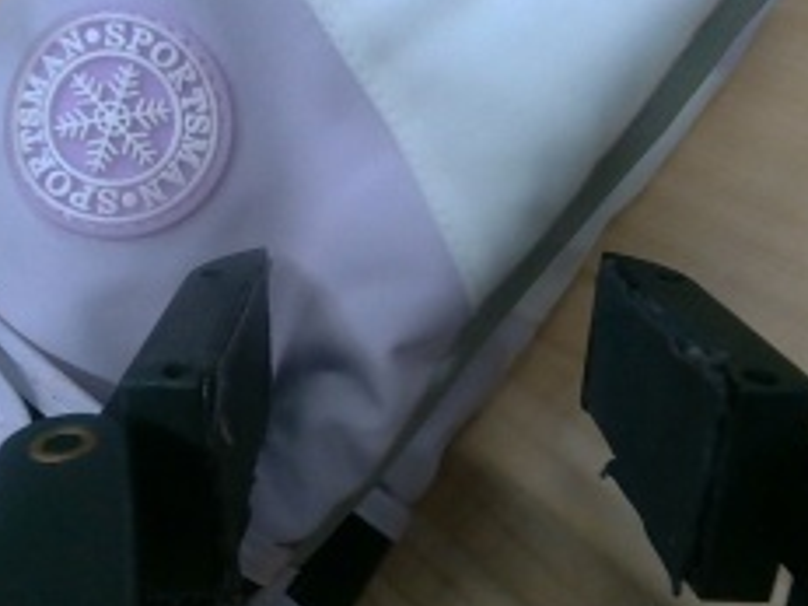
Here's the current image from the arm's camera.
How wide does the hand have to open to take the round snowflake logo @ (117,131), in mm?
roughly 27 millimeters

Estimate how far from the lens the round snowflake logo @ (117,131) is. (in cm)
Maybe 9.2 centimeters.

